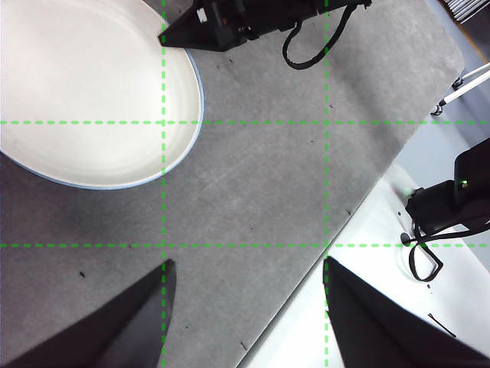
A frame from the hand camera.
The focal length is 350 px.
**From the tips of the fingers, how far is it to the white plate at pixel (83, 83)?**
0.263 m.

